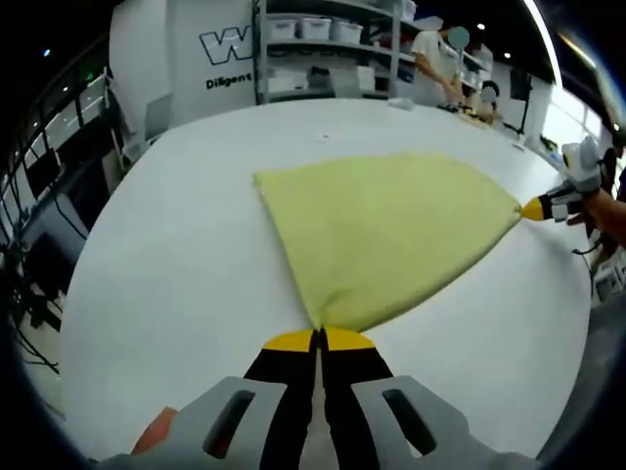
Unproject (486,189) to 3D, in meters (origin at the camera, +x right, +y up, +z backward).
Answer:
(0.265, 0.070, -0.240)

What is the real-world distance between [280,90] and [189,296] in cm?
203.3

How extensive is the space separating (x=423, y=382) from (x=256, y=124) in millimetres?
598

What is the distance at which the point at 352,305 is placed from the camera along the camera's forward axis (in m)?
0.128

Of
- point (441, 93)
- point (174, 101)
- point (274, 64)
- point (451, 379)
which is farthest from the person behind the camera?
point (274, 64)

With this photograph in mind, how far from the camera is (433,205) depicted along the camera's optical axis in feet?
0.675

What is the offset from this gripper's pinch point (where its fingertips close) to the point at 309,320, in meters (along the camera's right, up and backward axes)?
(-0.003, -0.006, -0.004)

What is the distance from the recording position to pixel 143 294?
0.444 ft

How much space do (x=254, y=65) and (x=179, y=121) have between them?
42.64 inches

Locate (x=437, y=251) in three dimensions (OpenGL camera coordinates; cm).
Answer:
(10.5, -1.5, -15.9)

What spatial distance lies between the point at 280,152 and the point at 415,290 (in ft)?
0.977

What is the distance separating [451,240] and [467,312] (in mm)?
71

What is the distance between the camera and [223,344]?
0.116 m

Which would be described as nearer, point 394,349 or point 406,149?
point 394,349

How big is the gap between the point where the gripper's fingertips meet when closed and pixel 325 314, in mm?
8

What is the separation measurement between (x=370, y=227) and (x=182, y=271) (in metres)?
0.174

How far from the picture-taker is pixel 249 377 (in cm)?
6.3

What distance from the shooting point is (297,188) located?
22.5 cm

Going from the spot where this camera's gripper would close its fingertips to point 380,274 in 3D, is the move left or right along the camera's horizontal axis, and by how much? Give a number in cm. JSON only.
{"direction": "right", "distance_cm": 4.8}

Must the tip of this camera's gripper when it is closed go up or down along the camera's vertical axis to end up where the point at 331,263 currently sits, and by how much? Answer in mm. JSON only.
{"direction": "up", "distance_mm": 29}

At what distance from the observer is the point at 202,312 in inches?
5.17

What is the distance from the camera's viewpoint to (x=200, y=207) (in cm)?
22.4

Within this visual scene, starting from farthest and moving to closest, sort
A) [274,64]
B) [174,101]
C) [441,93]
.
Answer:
[274,64], [174,101], [441,93]

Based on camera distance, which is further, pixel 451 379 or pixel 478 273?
pixel 478 273

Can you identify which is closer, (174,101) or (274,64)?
(174,101)

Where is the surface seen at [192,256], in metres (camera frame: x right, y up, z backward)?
(-0.118, -0.020, -0.170)

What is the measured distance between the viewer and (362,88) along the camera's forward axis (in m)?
1.892
